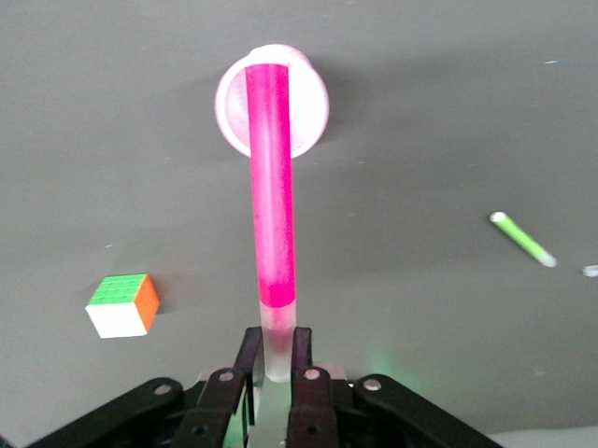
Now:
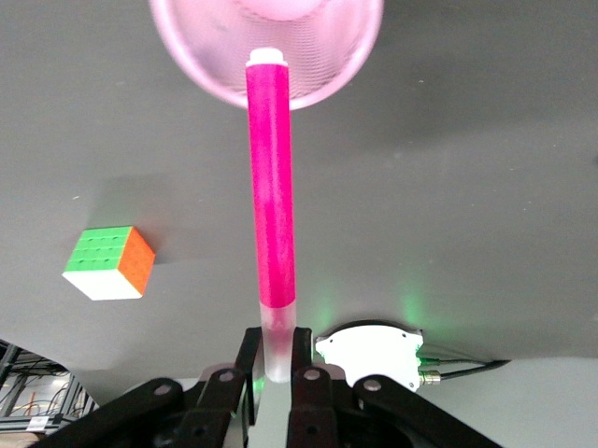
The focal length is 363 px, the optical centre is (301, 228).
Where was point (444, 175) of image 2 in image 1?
[385, 231]
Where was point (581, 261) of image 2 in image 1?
[504, 310]
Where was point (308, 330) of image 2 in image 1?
on the gripper
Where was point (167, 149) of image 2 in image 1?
[189, 206]
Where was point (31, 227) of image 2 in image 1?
[62, 273]
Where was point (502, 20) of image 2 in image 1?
[402, 128]
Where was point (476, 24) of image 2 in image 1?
[388, 130]
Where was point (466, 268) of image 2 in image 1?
[416, 317]
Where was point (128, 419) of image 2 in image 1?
on the gripper
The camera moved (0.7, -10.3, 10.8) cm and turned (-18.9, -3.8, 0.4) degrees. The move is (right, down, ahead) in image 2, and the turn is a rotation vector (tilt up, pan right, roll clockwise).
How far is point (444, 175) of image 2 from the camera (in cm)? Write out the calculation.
Match in image 1: (385, 231)
Lens distortion: small
With the camera's turn undone = (385, 231) rotated by (18.9, 3.8, -0.4) degrees = (416, 105)
Shift in y = 105 - 175 = -70 px
Pixels from centre = 105 - 228 = -123 px
Depth = (focal length * move down - pixels from centre * move ahead) / shift = (363 * (-10.3) - (-123) * 10.8) / (-70) = (-3738.9 - (-1328.4)) / (-70) = -2410.5 / (-70) = 34.4 cm
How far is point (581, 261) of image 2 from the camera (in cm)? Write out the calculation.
Match in image 1: (504, 310)
Lens distortion: small
With the camera's turn undone = (504, 310) rotated by (18.9, 3.8, -0.4) degrees = (533, 188)
Shift in y = 188 - 261 = -73 px
Pixels from centre = 188 - 228 = -40 px
Depth = (focal length * move down - pixels from centre * move ahead) / shift = (363 * (-10.3) - (-40) * 10.8) / (-73) = (-3738.9 - (-432)) / (-73) = -3306.9 / (-73) = 45.3 cm
